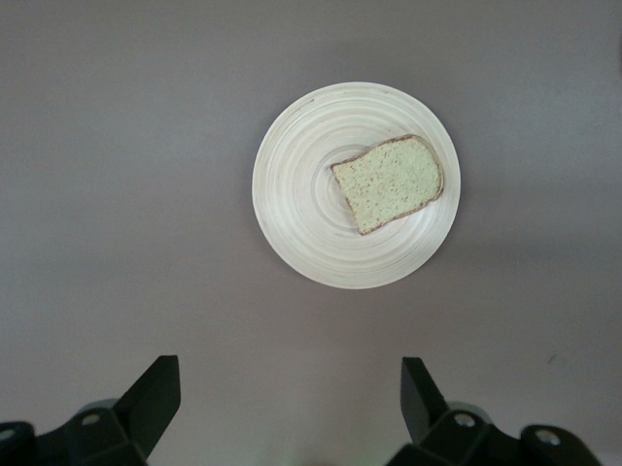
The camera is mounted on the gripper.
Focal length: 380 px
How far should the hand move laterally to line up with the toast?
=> Right 11.9 centimeters.
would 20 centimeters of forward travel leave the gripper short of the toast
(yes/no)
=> Yes.
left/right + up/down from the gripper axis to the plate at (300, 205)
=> Left 1.1 centimeters and up 7.4 centimeters.
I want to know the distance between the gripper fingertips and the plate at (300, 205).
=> About 43.3 centimeters.
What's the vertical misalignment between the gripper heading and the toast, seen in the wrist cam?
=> Up 10.7 centimeters.
